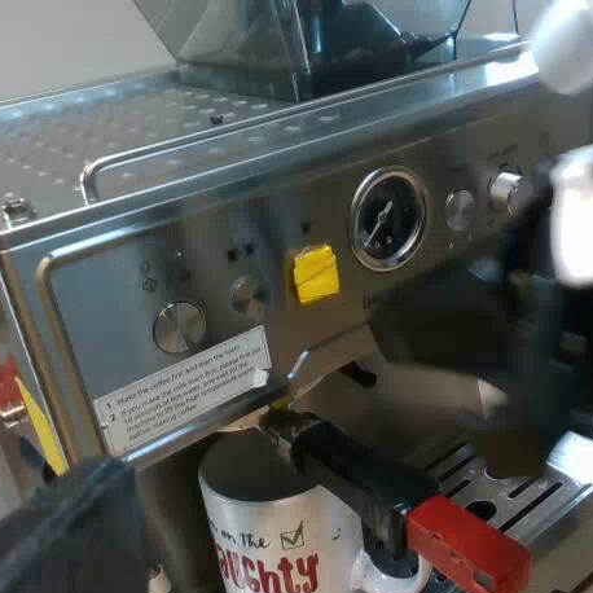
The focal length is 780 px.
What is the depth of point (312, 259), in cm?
31.0
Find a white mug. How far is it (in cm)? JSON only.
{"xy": [293, 559], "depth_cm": 39.9}
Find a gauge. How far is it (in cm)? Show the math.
Position in the image: (389, 212)
Edge pixels: (388, 166), (388, 269)
Size in the image = 269 − 166 = 103 px
True size ≈ 4.5 cm
Distance from the camera = focal length × true size ÷ size in the image = 780 × 4.5 ÷ 103 = 34.1 cm
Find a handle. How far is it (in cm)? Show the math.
Position in the image: (368, 579)
Edge pixels: (351, 572), (427, 580)
Size in the image = √((427 − 351)² + (580 − 572)²) = 76 px
True size ≈ 4.1 cm
Distance from the camera = focal length × true size ÷ size in the image = 780 × 4.1 ÷ 76 = 42.1 cm
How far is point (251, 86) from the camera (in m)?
0.391
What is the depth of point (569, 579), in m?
0.487
